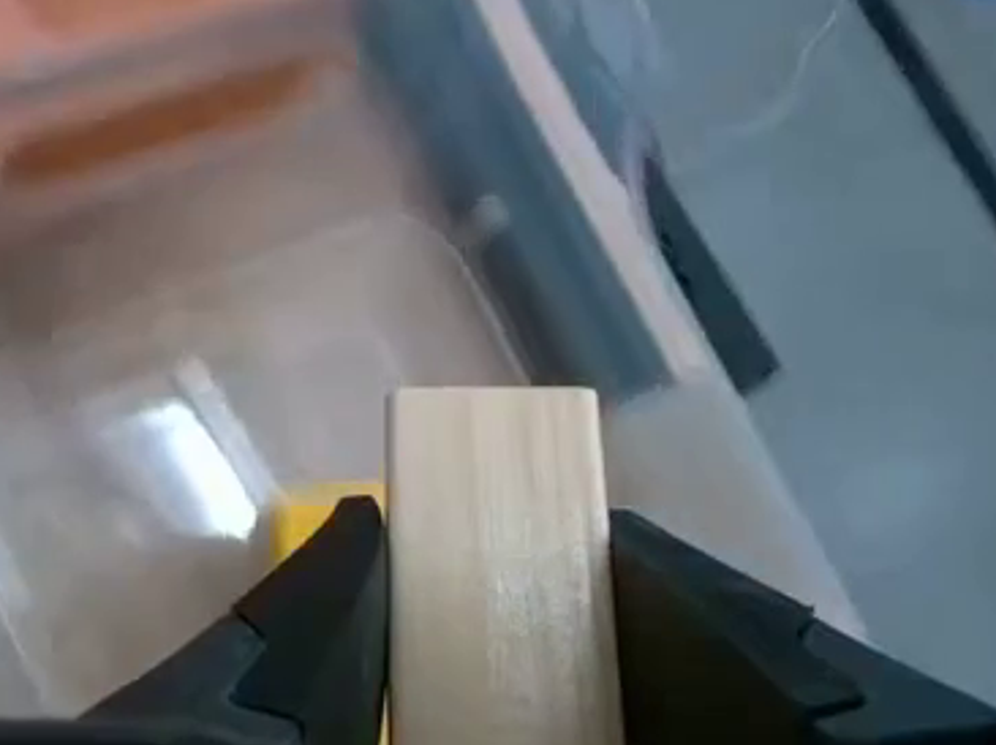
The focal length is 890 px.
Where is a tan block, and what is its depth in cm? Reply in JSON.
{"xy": [502, 580], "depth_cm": 9.4}
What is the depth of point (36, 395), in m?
0.175
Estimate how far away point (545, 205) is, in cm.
17.6
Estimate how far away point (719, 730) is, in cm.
7.1
